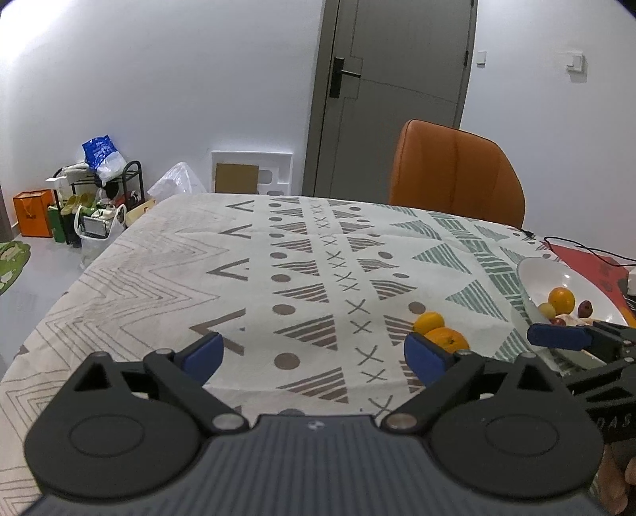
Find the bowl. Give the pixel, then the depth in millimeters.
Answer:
[556,278], 316 millimeters

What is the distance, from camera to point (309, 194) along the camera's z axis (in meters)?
1.700

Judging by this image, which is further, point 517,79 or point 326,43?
point 326,43

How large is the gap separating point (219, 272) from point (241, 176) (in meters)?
1.415

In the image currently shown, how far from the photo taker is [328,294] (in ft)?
0.878

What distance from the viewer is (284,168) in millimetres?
1594

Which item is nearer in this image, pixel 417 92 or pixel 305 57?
pixel 305 57

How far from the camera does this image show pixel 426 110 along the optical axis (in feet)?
4.791

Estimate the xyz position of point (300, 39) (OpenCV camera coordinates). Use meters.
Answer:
(-0.080, -1.185, 1.223)

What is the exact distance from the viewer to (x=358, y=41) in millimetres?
1236

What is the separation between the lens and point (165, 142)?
1.454 metres

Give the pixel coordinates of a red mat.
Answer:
[588,266]

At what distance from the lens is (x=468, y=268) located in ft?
1.133

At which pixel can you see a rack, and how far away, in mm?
(141,182), 1526 mm

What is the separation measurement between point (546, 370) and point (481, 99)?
1737 mm

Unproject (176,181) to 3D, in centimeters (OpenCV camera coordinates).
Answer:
(-72.8, -43.5, 138.7)

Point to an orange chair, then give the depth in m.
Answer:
(457, 175), 0.749 m

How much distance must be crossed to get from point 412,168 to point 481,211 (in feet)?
0.998

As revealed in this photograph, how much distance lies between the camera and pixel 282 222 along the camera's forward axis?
0.395 meters

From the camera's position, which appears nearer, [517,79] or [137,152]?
[517,79]

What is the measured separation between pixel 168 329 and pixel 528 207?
1348 millimetres
